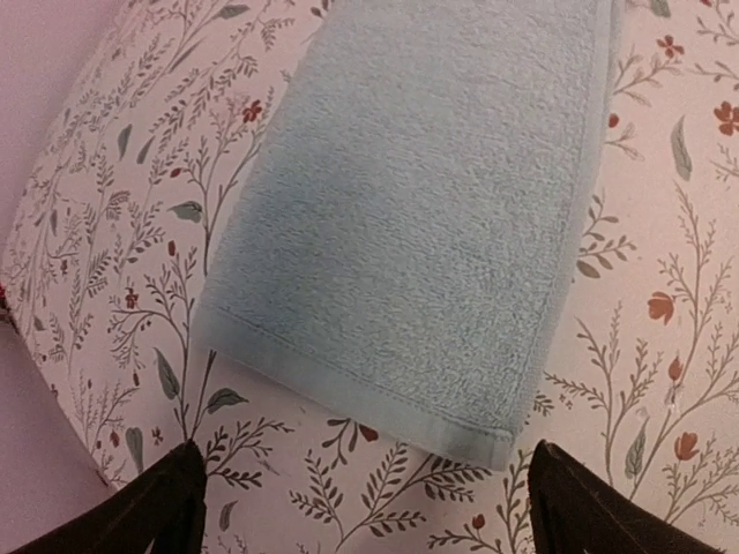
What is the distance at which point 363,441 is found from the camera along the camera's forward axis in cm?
15.4

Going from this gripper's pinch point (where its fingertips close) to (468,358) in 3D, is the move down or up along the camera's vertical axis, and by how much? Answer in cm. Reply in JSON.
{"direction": "up", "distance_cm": 1.8}

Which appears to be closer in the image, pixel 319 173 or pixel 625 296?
pixel 625 296

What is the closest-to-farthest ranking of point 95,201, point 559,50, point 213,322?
point 559,50
point 213,322
point 95,201

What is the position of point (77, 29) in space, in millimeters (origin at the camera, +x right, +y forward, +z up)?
(-346, 323, 291)

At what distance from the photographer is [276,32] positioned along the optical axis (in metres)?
0.217

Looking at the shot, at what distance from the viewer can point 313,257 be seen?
17.7 cm

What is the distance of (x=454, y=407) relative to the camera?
0.144 m

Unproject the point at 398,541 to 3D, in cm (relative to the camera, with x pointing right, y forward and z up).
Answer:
(1.4, 14.0, -11.5)

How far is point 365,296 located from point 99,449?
22.8 centimetres

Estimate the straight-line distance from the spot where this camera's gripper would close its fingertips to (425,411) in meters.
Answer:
0.059

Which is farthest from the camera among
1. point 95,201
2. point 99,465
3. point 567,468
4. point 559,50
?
point 95,201

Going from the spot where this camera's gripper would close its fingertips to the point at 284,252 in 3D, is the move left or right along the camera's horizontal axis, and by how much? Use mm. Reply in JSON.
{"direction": "left", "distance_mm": 39}

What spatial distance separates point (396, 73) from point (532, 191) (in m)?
0.090

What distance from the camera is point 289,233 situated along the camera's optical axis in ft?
0.603

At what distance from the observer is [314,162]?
0.611ft

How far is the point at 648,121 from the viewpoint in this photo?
0.433ft

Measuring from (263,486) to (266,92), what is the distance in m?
0.212

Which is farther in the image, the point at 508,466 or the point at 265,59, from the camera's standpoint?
the point at 265,59

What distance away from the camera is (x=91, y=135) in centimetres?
28.6

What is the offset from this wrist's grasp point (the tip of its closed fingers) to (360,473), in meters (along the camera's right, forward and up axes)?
(-0.002, 0.059, -0.034)

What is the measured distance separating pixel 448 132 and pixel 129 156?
23.1 cm

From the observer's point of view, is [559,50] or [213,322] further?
[213,322]

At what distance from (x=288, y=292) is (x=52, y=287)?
254mm

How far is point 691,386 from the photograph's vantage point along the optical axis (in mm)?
111

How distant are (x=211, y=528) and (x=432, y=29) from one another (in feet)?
0.958

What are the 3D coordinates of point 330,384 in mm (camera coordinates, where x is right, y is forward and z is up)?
(-15, 164, -49)
